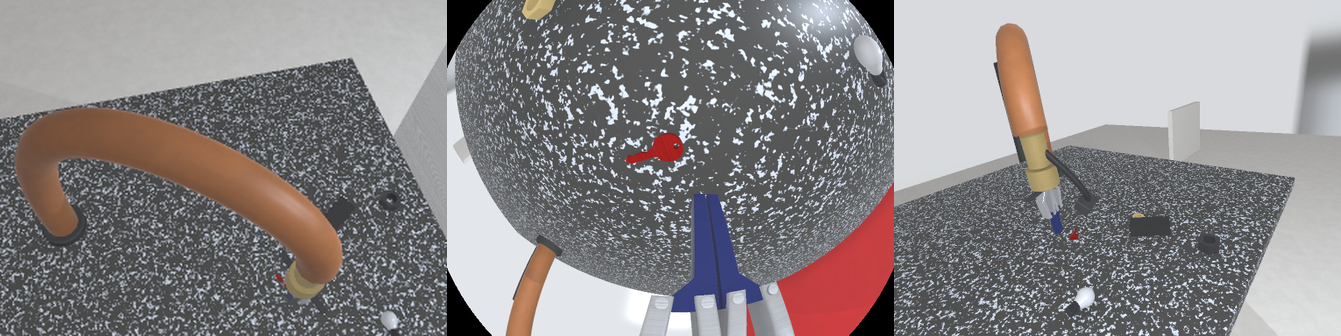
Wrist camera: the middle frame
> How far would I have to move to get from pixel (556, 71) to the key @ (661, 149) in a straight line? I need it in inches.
3.9
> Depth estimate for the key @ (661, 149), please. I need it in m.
0.099
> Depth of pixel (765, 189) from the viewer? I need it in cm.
11.5
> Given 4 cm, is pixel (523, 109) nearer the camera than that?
no
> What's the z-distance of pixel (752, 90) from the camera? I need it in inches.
2.9
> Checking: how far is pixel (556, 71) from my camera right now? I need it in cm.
7.2
